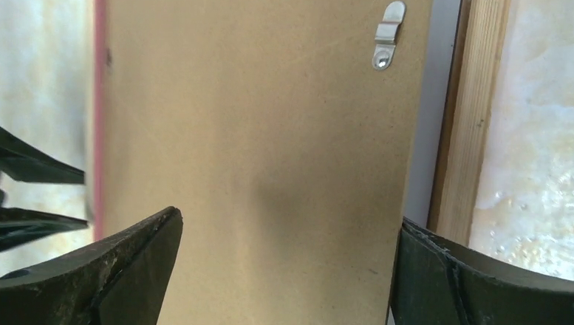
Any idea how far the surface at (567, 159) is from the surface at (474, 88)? The segment joining the surface at (567, 159) and the surface at (474, 88) has a length of 2.1 inches.
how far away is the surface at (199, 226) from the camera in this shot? The camera depth at the surface at (199, 226) is 8.2 inches.
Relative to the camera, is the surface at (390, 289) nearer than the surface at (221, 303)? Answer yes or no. yes
